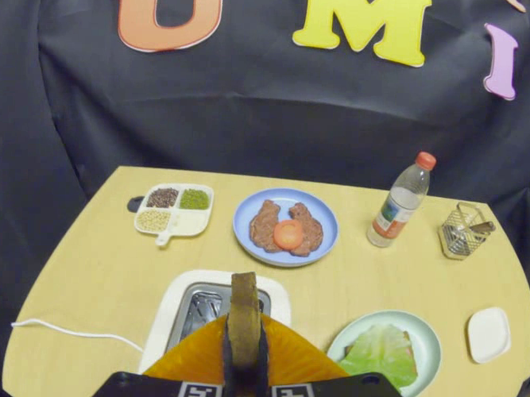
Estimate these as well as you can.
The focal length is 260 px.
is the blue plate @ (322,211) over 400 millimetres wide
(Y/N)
N
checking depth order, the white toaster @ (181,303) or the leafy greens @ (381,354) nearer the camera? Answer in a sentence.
Pretty sure it's the white toaster.
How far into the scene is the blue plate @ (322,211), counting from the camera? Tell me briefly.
Roughly 532 millimetres.
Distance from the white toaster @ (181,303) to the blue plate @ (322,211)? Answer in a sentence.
My estimate is 394 millimetres.
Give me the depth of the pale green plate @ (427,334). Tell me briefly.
Depth: 289 millimetres.
